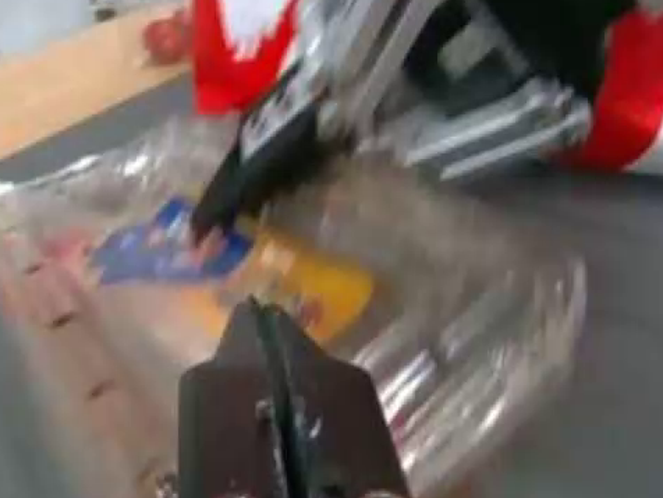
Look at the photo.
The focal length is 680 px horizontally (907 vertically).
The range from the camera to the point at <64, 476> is 190 millimeters.
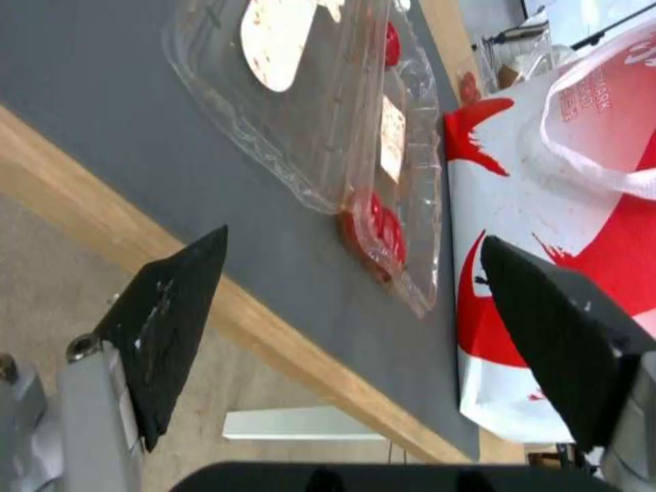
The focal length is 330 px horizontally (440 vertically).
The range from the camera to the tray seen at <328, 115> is 218 millimeters.
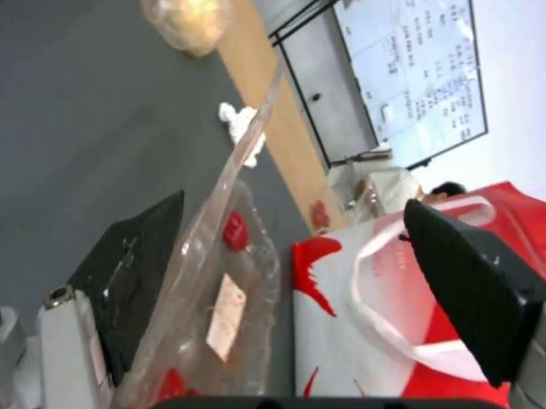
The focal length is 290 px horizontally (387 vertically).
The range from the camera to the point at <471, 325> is 89 millimeters.
